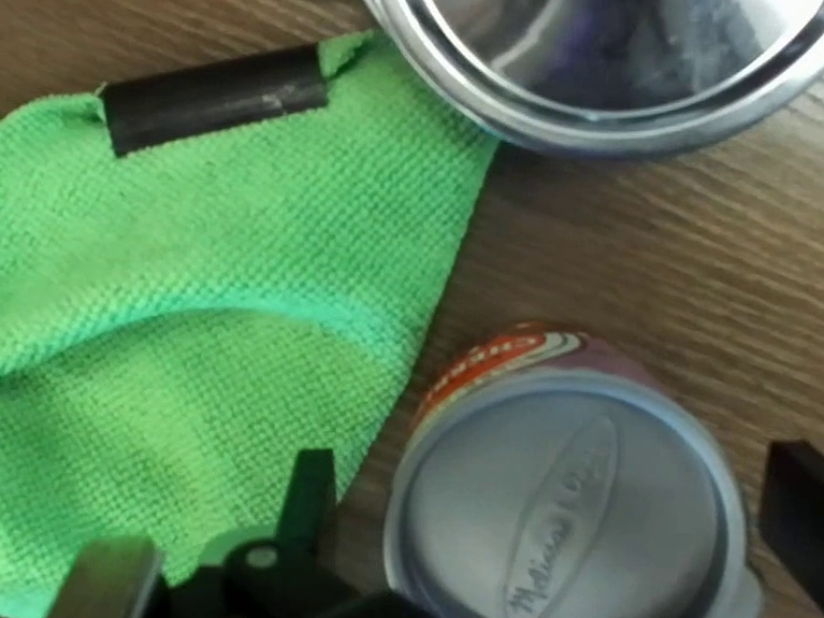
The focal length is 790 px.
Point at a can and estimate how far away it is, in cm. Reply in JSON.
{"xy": [569, 525], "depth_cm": 16.4}
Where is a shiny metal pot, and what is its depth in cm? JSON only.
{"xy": [588, 76], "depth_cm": 16.2}
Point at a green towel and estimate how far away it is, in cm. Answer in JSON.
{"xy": [62, 329], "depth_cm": 17.4}
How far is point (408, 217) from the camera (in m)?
0.181
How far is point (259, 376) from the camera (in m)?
0.188
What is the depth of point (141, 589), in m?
0.104
